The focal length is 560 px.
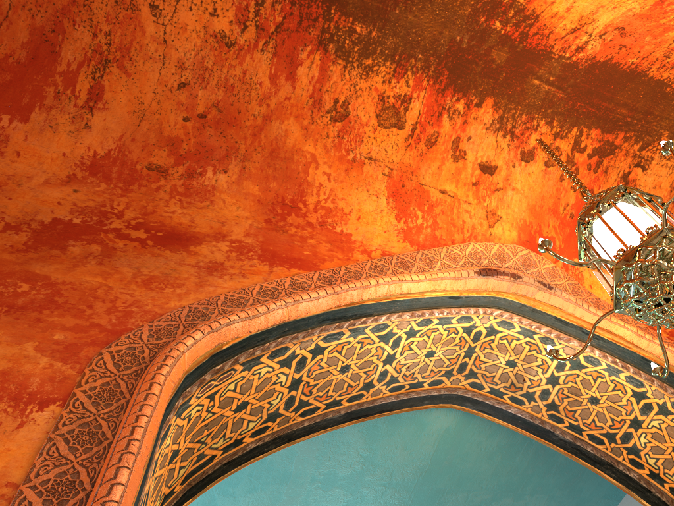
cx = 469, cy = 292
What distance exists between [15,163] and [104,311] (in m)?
1.28

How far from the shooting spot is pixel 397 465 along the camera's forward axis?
4800 millimetres

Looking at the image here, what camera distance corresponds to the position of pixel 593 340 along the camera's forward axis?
4039 millimetres

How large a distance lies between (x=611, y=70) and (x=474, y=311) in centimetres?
194

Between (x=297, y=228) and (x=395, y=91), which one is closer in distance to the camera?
(x=297, y=228)

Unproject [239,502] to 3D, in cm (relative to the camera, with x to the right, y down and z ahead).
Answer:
(-190, 173, 465)

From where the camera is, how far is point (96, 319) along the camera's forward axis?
7.65 feet

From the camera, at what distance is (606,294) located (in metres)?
4.33

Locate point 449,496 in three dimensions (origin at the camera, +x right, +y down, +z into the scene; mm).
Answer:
(-180, 1877, 5184)

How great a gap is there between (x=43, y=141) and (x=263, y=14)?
1.43m

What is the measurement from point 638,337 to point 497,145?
1.75 metres

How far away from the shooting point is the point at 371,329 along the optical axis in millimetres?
3441

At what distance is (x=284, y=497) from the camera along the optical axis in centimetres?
473

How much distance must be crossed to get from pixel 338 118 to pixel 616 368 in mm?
2638

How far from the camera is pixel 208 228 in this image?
3.19 m

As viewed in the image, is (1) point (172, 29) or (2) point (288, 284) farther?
(1) point (172, 29)

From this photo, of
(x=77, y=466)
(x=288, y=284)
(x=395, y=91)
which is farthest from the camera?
(x=395, y=91)

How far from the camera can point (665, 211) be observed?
7.71ft

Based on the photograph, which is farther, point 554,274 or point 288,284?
point 554,274

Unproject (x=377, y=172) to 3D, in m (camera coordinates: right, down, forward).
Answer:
(-0.67, -0.83, 3.86)

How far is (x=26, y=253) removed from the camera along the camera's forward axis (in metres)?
2.51

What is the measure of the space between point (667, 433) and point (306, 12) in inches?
149

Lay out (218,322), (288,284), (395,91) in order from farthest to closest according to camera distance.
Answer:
(395,91) > (288,284) > (218,322)
